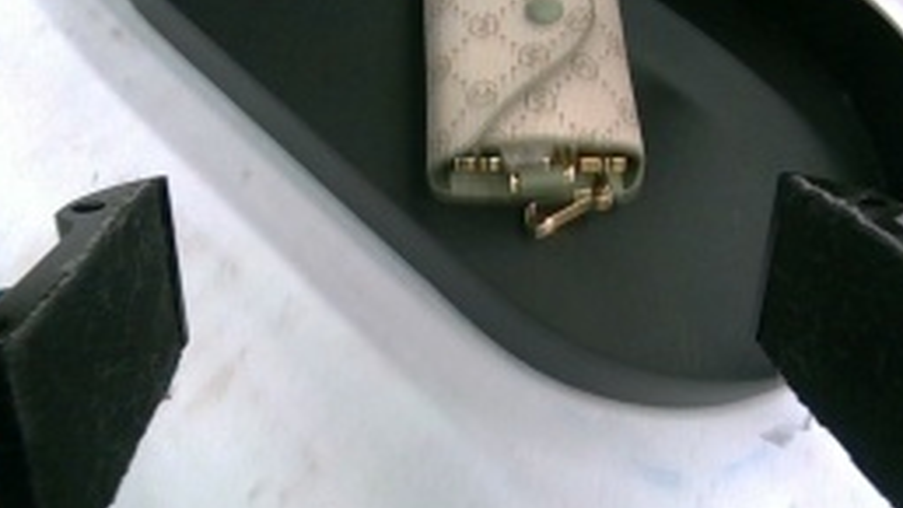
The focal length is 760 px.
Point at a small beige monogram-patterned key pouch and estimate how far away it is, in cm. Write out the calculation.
Position in the image: (533, 36)
Endpoints: (425, 50), (624, 50)
Apparent size = 624 - 425 = 199 px
Real size: about 5.8 cm
Distance = focal length * real size / apparent size = 760 * 5.8 / 199 = 22.2 cm
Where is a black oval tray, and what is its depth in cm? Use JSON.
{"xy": [733, 317], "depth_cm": 21.3}
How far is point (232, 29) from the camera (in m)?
0.247
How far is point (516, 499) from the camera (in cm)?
19.3
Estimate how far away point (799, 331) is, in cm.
9.9
